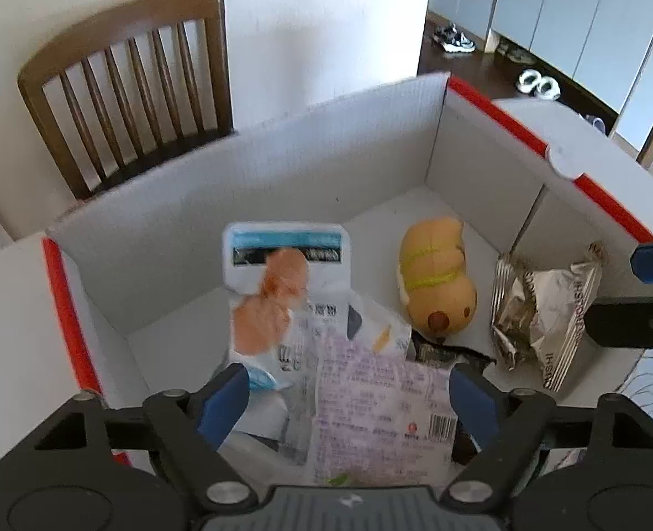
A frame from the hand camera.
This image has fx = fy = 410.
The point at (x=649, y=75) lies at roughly 1.329 metres from the camera.
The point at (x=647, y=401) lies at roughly 0.228 metres from the camera.
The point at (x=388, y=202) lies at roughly 0.334 metres from the camera.
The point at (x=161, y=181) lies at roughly 0.198 metres from the camera.
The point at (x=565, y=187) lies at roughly 0.223 metres from the camera.
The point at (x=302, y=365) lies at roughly 0.194 metres from the camera.
